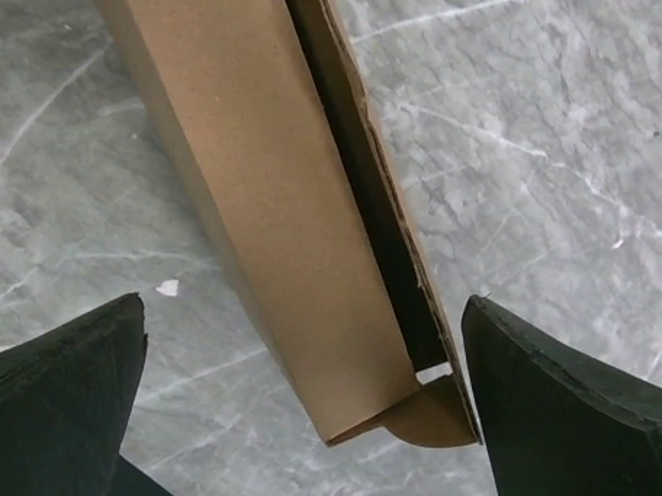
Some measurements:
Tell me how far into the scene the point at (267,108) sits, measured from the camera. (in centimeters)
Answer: 13.7cm.
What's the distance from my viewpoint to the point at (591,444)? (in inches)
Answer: 3.1in.
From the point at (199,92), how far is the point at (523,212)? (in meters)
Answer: 0.230m.
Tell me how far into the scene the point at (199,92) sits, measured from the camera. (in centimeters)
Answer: 13.2cm.
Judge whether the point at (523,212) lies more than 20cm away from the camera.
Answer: Yes.
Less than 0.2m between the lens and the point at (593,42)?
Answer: No.
